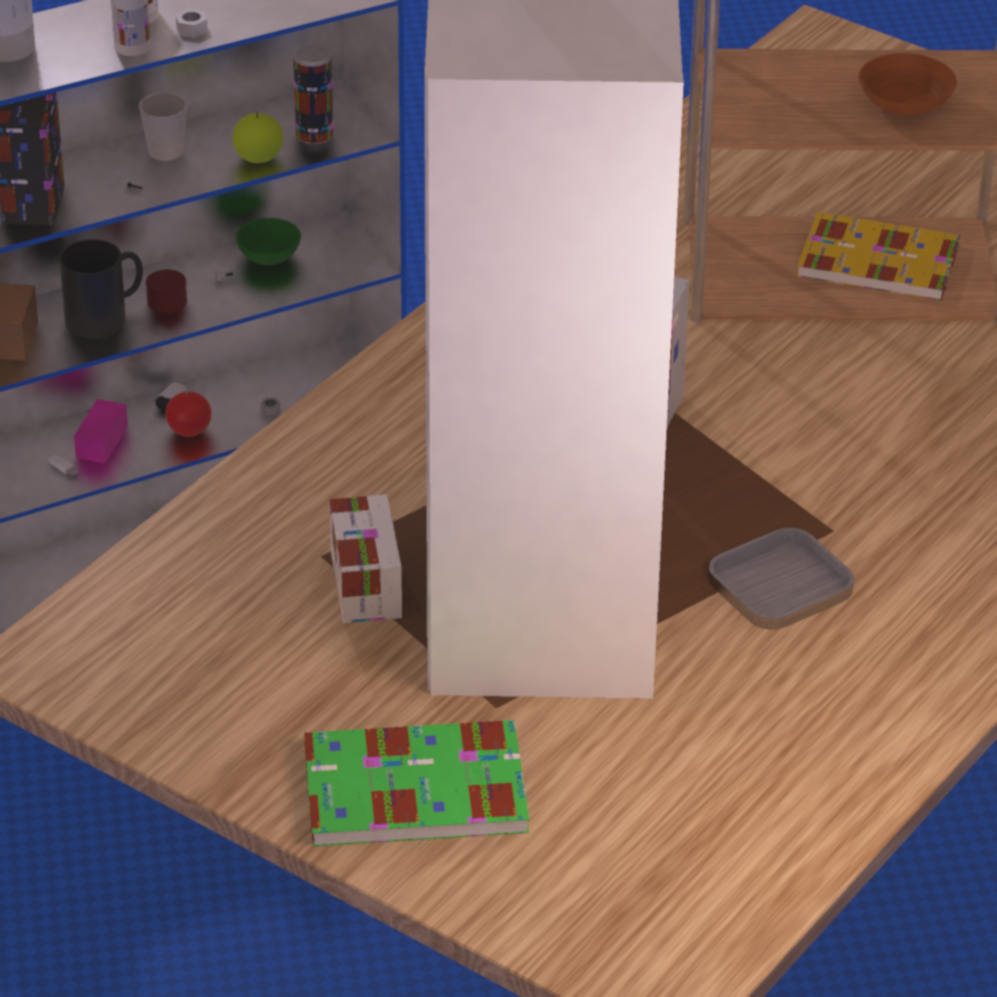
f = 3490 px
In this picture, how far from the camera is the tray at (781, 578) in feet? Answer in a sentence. Looking through the camera, the tray at (781, 578) is about 12.4 feet away.
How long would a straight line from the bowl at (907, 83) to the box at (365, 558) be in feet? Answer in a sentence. The Euclidean distance from the bowl at (907, 83) to the box at (365, 558) measures 3.0 feet.
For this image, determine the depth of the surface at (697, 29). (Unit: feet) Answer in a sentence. The camera is separated from the surface at (697, 29) by 13.6 feet.
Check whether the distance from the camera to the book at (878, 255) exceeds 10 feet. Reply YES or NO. YES
